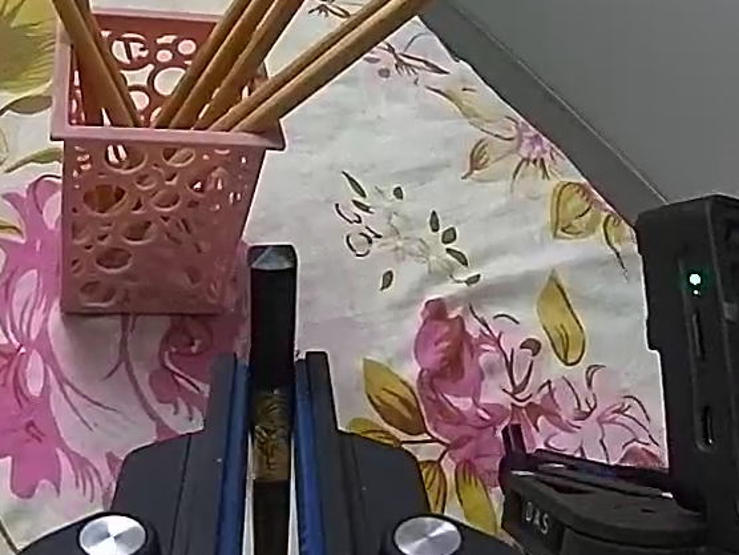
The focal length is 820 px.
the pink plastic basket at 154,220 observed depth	0.292 meters
